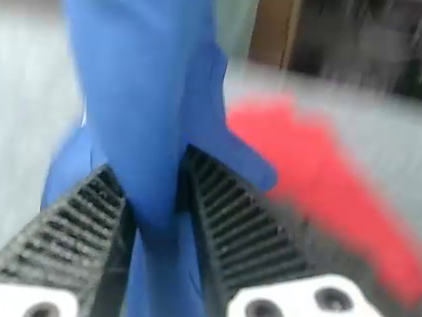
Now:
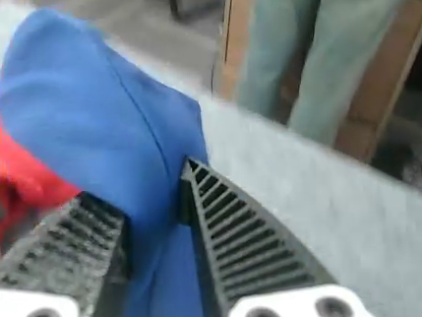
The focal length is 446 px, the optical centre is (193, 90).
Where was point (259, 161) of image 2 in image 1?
hidden
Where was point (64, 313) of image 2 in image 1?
on the gripper
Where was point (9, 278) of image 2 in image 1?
on the gripper
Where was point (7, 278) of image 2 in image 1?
on the gripper
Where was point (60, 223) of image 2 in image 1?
on the gripper
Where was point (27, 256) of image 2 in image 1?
on the gripper
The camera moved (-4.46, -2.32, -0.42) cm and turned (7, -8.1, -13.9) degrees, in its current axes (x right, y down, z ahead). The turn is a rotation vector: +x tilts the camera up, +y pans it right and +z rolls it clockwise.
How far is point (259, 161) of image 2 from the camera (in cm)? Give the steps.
Same point in image 1: hidden, so can't triangulate
Depth by eye: about 50.5 cm
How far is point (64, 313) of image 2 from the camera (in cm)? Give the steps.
Same point in image 1: it moves with the camera, so can't triangulate
Depth by eye: about 7.2 cm
